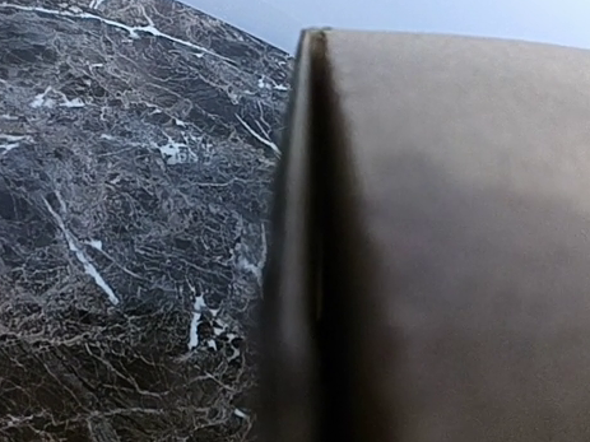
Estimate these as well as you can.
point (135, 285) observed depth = 0.264 metres
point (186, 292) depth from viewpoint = 0.285 metres
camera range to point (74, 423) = 0.197 metres
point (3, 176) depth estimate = 0.242 metres
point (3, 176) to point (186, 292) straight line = 0.148 metres
